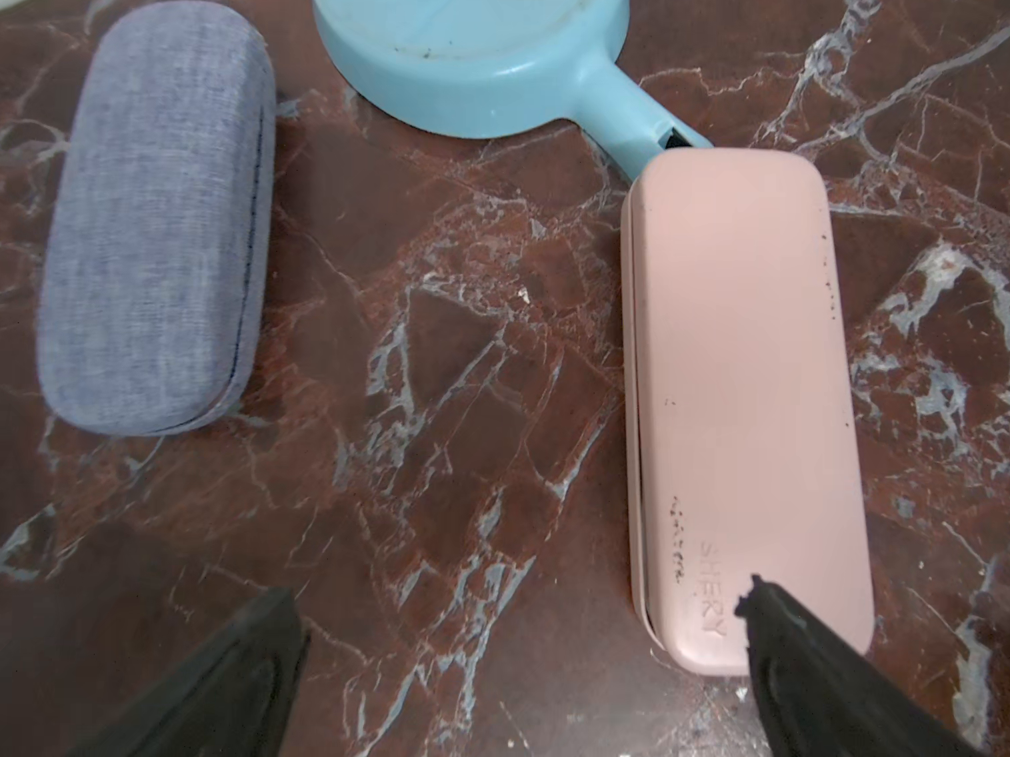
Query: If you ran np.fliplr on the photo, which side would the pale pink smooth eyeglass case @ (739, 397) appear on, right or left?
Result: left
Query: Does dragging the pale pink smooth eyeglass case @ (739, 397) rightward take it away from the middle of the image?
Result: yes
